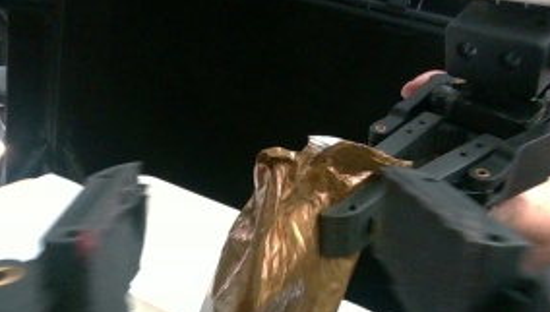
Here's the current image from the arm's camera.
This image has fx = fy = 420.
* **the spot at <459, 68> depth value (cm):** 22.7
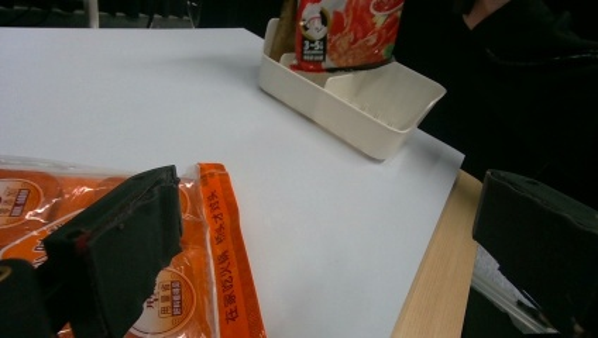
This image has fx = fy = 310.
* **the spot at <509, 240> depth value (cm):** 7.6
